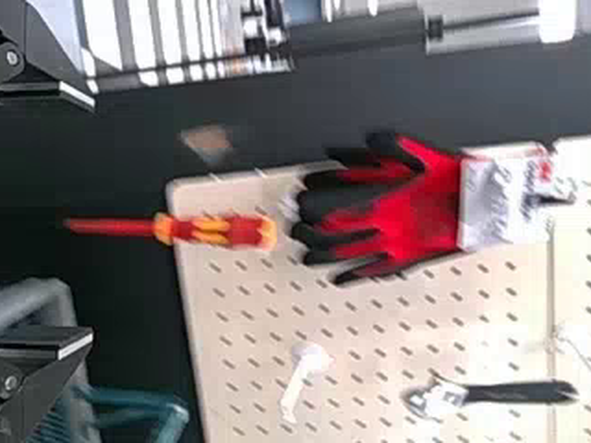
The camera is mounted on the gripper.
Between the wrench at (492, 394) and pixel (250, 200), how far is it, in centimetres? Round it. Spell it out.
Thirty centimetres
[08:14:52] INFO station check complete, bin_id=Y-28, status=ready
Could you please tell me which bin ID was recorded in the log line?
Y-28
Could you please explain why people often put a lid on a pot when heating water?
A lid traps heat and steam, so the water boils sooner and less energy is wasted.
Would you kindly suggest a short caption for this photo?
Workshop items on a pegboard
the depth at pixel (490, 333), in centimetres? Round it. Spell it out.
Forty-six centimetres
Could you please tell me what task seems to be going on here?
Handling or sorting hand tools
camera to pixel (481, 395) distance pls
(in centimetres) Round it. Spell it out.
Thirty-seven centimetres
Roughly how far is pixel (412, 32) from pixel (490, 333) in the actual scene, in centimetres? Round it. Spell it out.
Two hundred sixty-two centimetres
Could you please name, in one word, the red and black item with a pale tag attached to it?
Gloves
